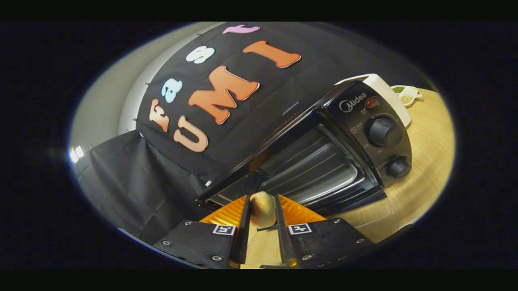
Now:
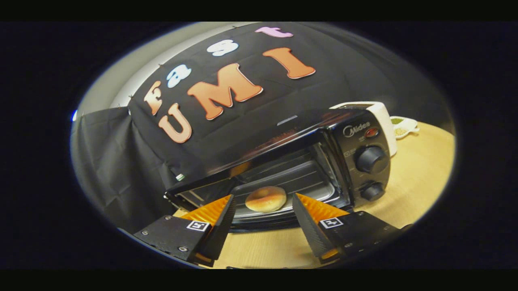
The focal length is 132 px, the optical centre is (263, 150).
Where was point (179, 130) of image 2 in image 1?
[196, 140]
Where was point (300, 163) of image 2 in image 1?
[318, 147]
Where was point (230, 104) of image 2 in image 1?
[234, 105]
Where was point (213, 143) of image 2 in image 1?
[230, 145]
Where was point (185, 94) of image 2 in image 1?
[187, 105]
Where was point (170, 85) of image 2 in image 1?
[168, 100]
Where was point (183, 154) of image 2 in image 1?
[207, 161]
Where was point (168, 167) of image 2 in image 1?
[196, 177]
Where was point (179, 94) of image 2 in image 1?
[181, 106]
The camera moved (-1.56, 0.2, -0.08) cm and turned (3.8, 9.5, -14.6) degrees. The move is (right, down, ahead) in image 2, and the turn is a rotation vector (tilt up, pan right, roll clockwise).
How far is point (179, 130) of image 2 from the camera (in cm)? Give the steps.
Match in image 1: (196, 140)
Lens distortion: too large to triangulate
Depth ≈ 79.6 cm
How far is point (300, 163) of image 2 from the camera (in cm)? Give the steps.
Match in image 1: (318, 147)
Lens distortion: small
Without the rotation = (318, 147) rotated by (-3.8, -9.5, 14.6) degrees = (292, 166)
Disparity in x = 292 - 300 = -8 px, too small to triangulate
Depth ≈ 32.6 cm
